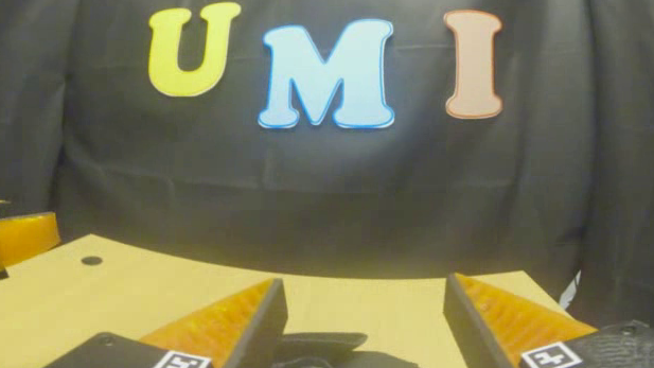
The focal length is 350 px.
Estimate the camera's range to the desk @ (106, 297).
Answer: 53.7 cm
how about point (281, 121), is it farther than 40 cm from the camera
(yes/no)
Answer: Yes
From where this photo was taken, how far away is point (507, 117)?
Answer: 74.0 cm
What is the distance between the camera and point (390, 64)?
Answer: 76.3 cm
Which is nearer to the camera, would you say: point (382, 16) or point (80, 187)?
Answer: Point (382, 16)
Estimate how far from the lens point (613, 292) is.
Answer: 55.3 cm
Tell me how far into the scene point (286, 221) sits, measured from the camera.
Answer: 85.4 cm
